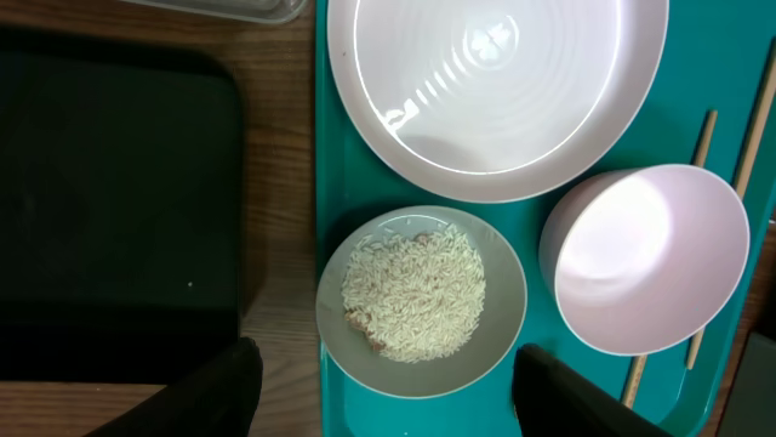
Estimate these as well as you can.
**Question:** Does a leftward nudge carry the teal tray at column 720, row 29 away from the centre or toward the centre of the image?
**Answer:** toward the centre

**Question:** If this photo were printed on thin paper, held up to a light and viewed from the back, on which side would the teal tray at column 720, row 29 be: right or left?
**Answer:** left

